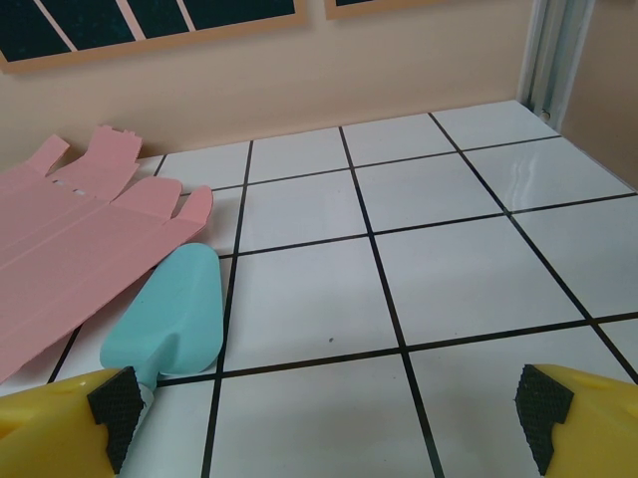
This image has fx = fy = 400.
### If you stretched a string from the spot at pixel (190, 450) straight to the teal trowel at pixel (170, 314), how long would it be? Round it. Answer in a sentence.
Measured in 3D, the distance from the spot at pixel (190, 450) to the teal trowel at pixel (170, 314) is 3 inches.

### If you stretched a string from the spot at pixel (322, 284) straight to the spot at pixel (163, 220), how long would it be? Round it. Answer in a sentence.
Measured in 3D, the distance from the spot at pixel (322, 284) to the spot at pixel (163, 220) is 6 inches.

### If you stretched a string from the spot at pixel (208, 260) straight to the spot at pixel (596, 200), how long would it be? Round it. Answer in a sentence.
Measured in 3D, the distance from the spot at pixel (208, 260) to the spot at pixel (596, 200) is 11 inches.

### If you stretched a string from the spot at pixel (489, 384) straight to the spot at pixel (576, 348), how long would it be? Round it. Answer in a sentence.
Measured in 3D, the distance from the spot at pixel (489, 384) to the spot at pixel (576, 348) is 2 inches.

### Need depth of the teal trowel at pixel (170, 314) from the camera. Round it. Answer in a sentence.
The distance between the lens and the teal trowel at pixel (170, 314) is 9 inches.

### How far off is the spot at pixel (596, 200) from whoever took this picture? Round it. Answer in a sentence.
The camera's distance to the spot at pixel (596, 200) comes out to 11 inches.

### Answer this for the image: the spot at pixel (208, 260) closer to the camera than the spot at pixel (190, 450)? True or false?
False

